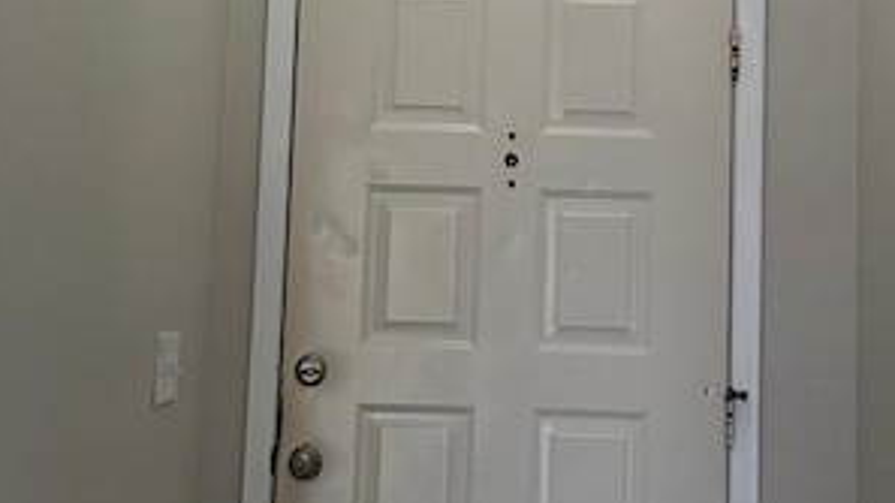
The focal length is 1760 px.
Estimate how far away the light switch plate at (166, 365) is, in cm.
305.1
